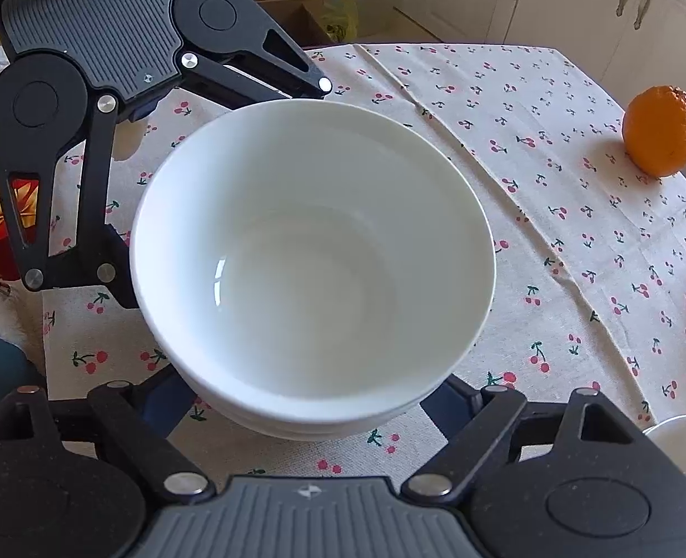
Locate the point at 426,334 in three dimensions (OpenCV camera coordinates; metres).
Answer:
(0.025, 0.016, 0.121)

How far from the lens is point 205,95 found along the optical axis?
16.1 centimetres

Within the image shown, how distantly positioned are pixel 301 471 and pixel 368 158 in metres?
0.128

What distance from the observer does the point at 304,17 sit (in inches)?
37.24

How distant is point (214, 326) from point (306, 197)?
2.23 inches

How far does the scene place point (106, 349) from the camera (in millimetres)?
178

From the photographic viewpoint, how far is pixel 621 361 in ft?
0.690

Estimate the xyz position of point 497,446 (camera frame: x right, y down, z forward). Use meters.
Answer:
(0.030, 0.032, 0.071)

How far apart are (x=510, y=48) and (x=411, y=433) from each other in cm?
46.4

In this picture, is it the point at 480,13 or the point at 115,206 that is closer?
the point at 115,206

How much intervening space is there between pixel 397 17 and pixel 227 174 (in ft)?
5.964

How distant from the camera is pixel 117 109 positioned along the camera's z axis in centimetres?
12.9

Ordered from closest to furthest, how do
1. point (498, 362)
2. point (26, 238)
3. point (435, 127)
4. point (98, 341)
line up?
point (26, 238) → point (98, 341) → point (498, 362) → point (435, 127)

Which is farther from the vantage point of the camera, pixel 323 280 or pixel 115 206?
pixel 115 206

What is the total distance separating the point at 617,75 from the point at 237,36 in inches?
43.73

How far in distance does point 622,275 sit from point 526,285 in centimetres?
9.5

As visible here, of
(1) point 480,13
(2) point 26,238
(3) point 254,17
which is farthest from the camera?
(1) point 480,13

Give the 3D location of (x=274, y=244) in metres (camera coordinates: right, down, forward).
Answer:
(-0.025, -0.012, 0.148)

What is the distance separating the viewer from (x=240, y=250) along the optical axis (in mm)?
143

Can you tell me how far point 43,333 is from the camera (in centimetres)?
17.8

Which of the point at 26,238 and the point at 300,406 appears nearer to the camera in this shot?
the point at 300,406

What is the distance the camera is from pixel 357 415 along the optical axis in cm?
9.1

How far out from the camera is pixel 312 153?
0.456 feet
